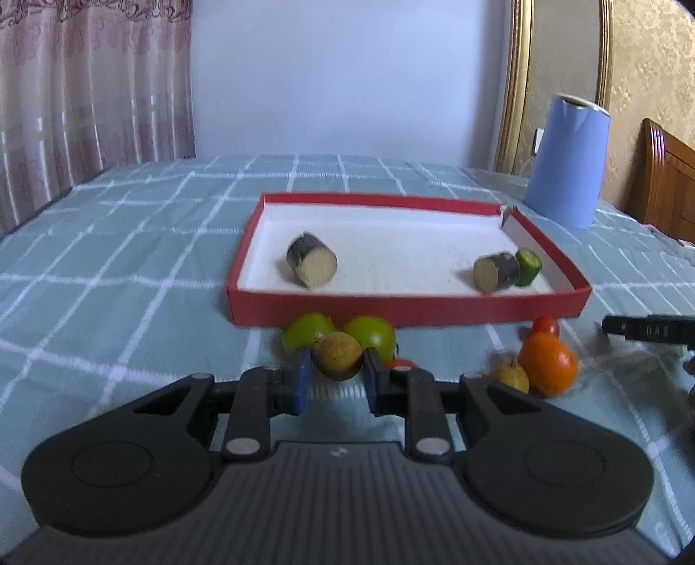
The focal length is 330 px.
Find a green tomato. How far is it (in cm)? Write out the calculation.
Position in the image: (375, 332)
Opposite edges: (355, 317), (394, 353)
Size in the image = √((394 - 355)² + (353 - 317)²) = 53 px
True size ≈ 3.2 cm
Distance from the camera = focal length · true size / size in the image = 330 · 3.2 / 53 = 19.9 cm
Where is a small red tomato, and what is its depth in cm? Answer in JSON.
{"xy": [544, 324], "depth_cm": 21.2}
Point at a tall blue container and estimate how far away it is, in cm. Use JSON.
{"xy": [565, 179], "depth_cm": 43.4}
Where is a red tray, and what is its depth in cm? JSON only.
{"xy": [406, 254], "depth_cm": 31.9}
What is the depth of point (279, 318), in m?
0.21
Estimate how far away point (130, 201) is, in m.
0.41
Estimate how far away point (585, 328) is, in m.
0.24
